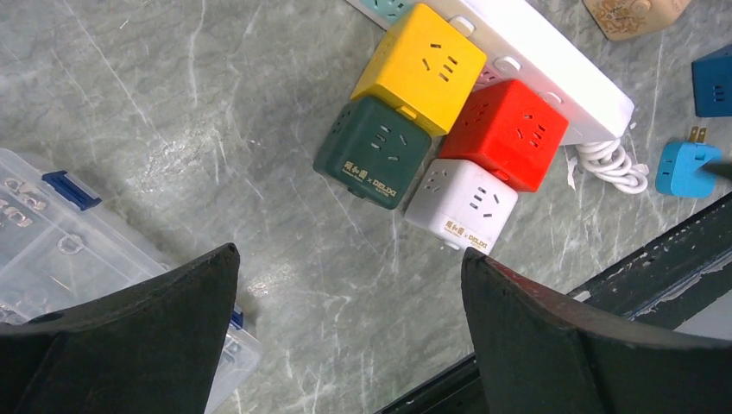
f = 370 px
Planning a pinch grasp on the plug near <463, 202>: how wide is it? [m]
Answer:
0.070 m
What's the 3D distance the yellow cube near <425, 65> to the plug near <463, 202>? [m]
Answer:
0.095 m
Find the distance between the plug near <463, 202> and the camera. [m]
Answer:
0.261 m
